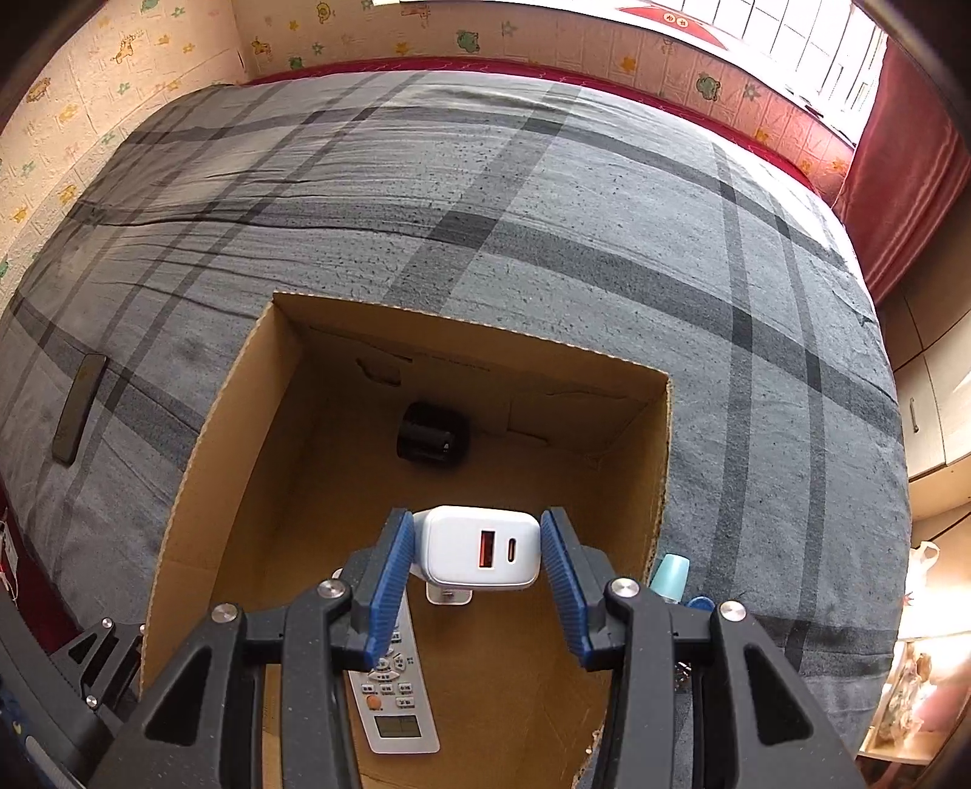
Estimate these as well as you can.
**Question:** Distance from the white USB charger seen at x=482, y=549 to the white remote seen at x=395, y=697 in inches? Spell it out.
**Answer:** six inches

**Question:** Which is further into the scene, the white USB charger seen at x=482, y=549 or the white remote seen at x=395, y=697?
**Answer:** the white remote

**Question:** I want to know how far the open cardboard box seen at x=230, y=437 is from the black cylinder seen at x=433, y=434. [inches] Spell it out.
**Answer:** five inches

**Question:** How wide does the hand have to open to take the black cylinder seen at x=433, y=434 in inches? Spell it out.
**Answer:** two inches

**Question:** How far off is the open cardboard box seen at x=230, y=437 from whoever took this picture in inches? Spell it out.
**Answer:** six inches

